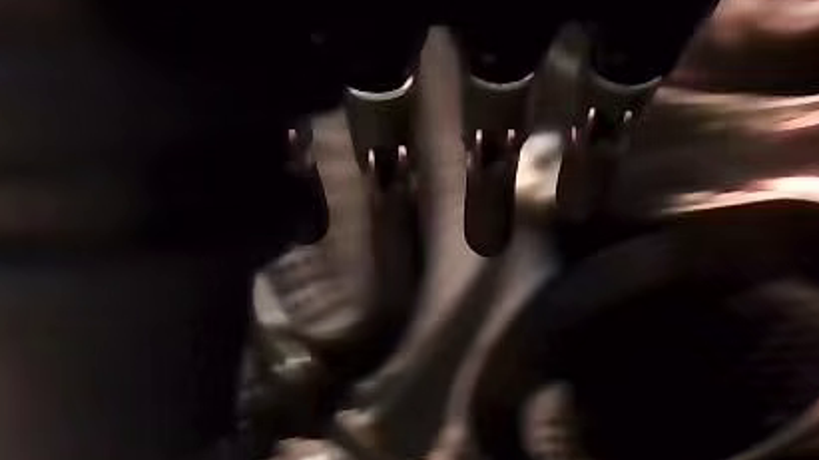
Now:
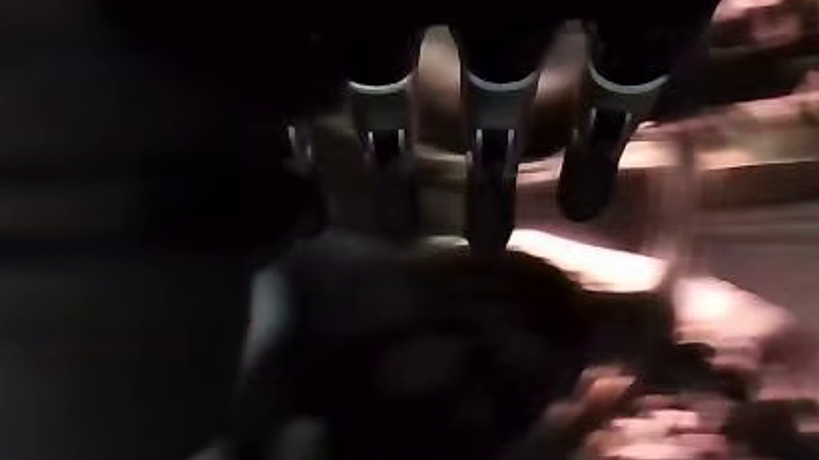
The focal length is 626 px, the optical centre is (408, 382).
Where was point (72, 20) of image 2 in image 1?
on the gripper
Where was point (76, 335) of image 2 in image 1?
on the gripper
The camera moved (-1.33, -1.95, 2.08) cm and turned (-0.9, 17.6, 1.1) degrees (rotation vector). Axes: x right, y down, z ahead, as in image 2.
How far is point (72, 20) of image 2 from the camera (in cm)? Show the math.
In image 1: it moves with the camera, so can't triangulate
Depth by eye ≈ 4.2 cm
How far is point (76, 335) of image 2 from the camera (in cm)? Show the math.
In image 1: it moves with the camera, so can't triangulate
Depth by eye ≈ 5.4 cm
